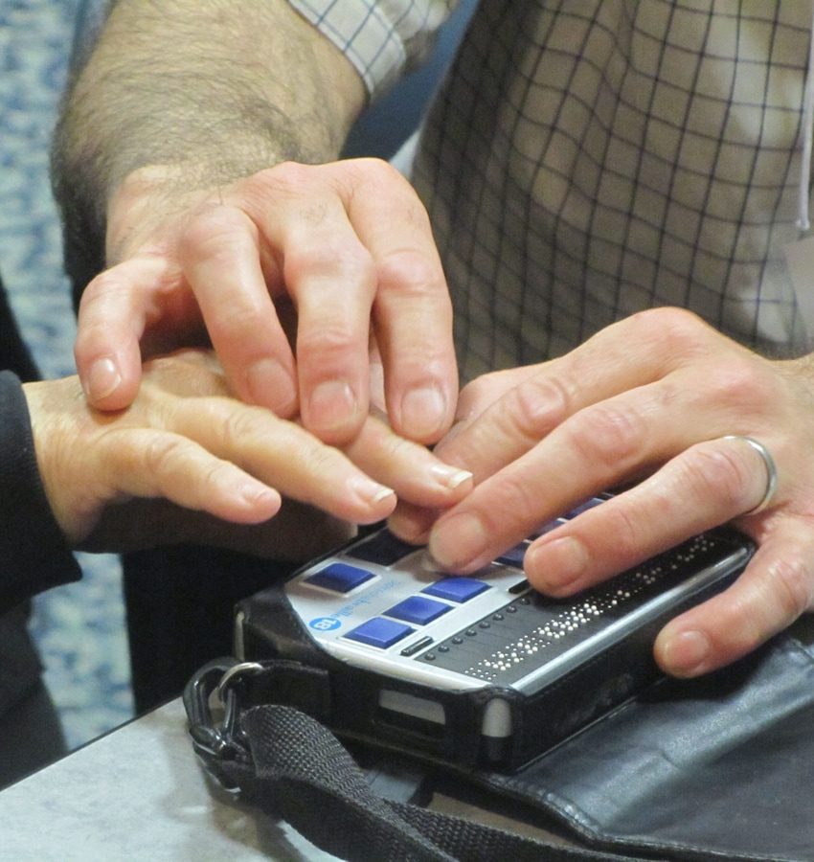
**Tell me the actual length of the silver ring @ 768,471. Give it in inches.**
Looks like 0.8 inches.

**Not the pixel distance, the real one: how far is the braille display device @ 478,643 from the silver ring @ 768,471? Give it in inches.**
That's roughly 5.0 inches.

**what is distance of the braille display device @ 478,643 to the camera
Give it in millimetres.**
It's about 511 millimetres away.

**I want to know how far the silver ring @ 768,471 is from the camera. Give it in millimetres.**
Roughly 585 millimetres.

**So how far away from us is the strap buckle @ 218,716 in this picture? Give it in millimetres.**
Its depth is about 536 millimetres.

